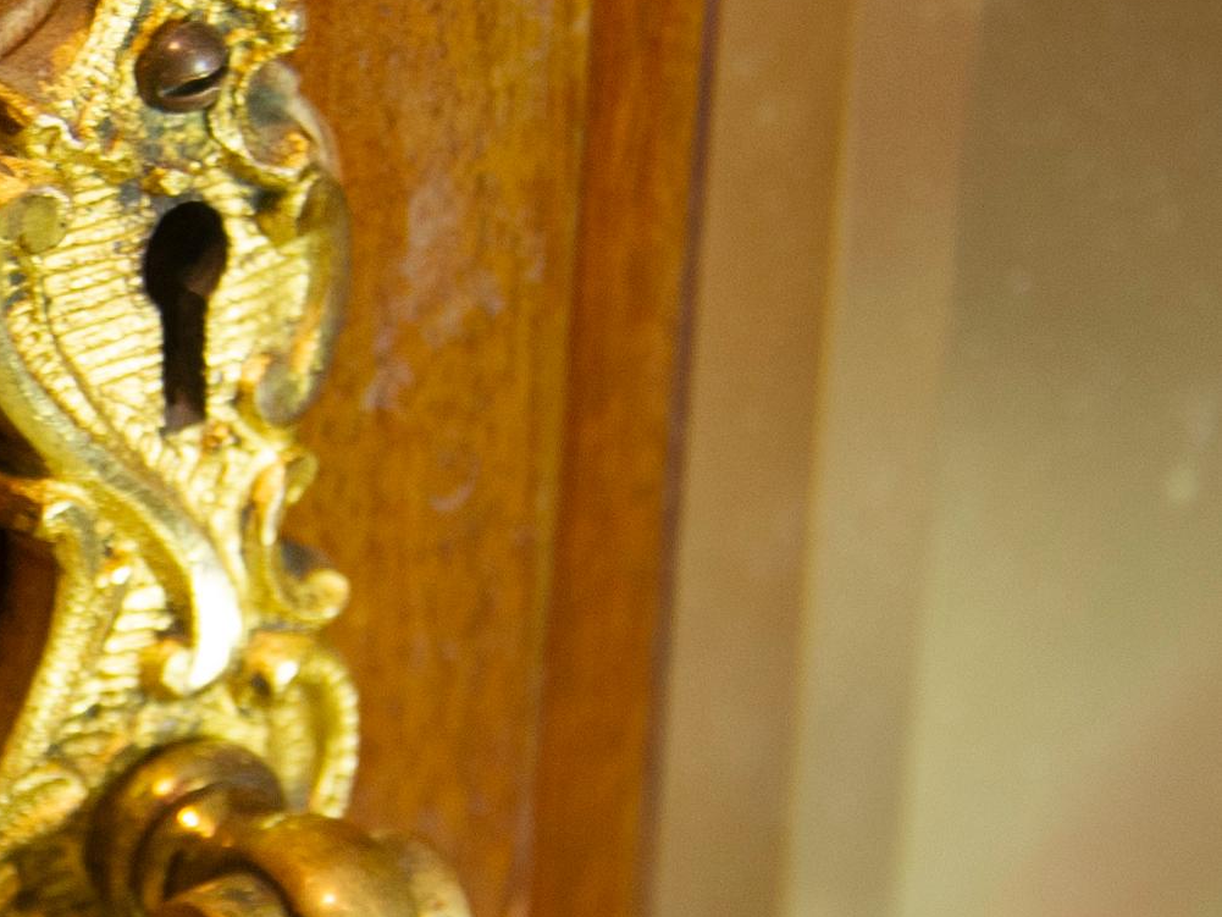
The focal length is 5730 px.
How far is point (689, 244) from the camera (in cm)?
33.2
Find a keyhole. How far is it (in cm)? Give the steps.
Position in the image: (182, 300)
Endpoints: (180, 424), (189, 203)
Size in pixels = sqrt((189 - 180)^2 + (424 - 203)^2) = 221 px
True size ≈ 1.2 cm
Depth = focal length * true size / size in pixels = 5730 * 1.2 / 221 = 31.1 cm
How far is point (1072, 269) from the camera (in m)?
0.35
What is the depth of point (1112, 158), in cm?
34.6
